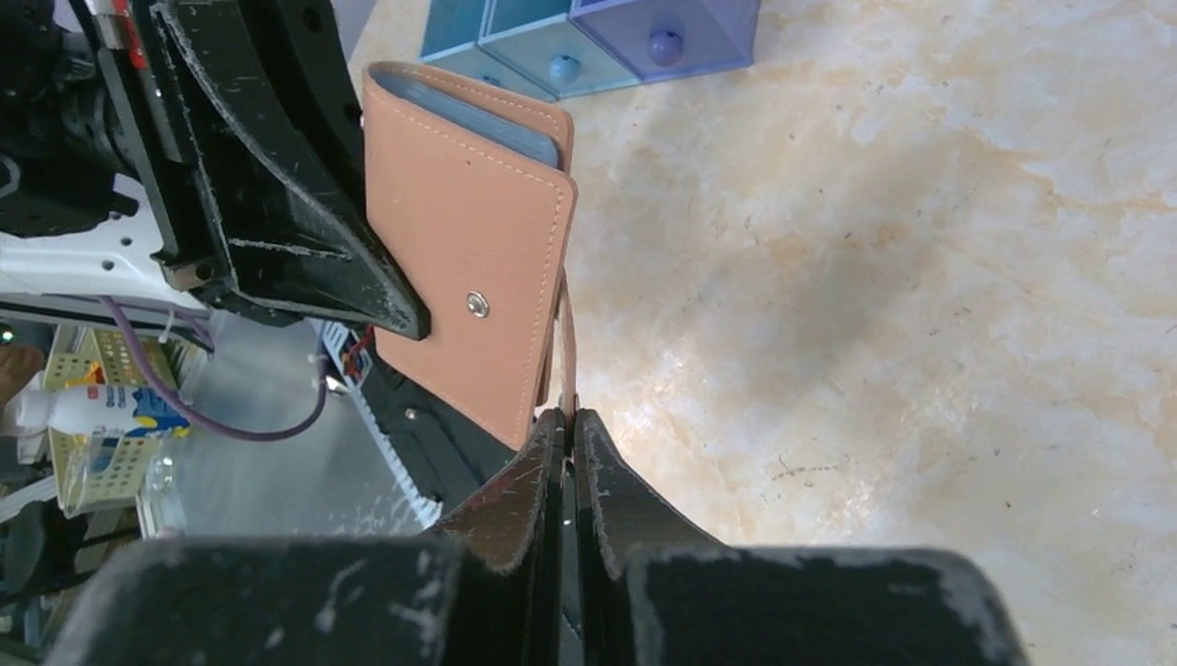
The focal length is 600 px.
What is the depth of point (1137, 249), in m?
0.223
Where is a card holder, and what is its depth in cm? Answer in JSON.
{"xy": [472, 207], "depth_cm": 16.7}
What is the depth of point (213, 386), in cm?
74.2
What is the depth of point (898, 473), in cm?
26.3
